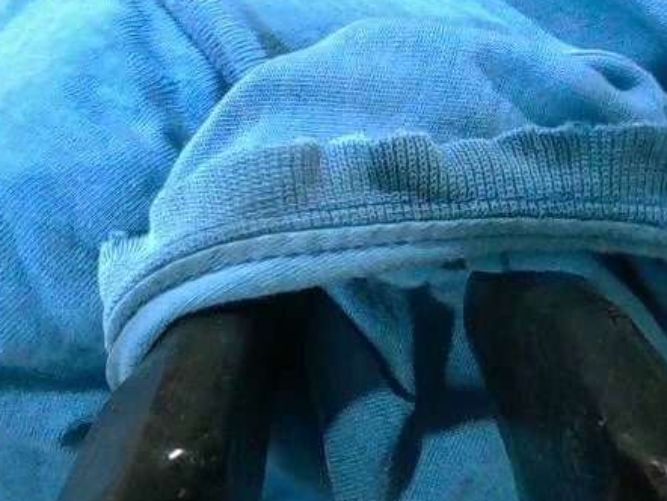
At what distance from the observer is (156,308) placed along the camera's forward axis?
0.076m

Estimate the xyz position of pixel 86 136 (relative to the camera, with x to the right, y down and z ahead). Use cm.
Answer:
(-3.8, -1.8, 9.5)

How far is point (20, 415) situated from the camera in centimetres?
8.7

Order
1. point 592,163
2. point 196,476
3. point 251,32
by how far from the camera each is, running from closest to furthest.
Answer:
point 196,476 → point 592,163 → point 251,32

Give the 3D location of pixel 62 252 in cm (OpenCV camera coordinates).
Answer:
(-3.9, 0.0, 8.9)

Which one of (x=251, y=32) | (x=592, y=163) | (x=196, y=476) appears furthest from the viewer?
(x=251, y=32)

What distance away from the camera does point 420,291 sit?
9.2 cm

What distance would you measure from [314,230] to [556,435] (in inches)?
1.44

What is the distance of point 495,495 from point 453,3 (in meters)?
0.091

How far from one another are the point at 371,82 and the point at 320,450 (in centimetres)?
5.8

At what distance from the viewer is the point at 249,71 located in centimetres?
9.5

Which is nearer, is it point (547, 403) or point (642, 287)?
point (547, 403)

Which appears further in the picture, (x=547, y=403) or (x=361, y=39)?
(x=361, y=39)

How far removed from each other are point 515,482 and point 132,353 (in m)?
0.056

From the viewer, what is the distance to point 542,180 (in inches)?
3.15

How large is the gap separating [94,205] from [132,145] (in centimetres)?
1.2

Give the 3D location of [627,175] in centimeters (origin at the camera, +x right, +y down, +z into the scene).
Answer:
(3.8, -1.0, 7.9)

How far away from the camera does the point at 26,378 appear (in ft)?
0.286

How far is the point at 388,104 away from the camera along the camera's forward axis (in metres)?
0.093

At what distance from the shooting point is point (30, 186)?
9.0cm

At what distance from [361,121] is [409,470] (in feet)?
0.171

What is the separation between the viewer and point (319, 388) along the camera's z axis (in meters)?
0.092
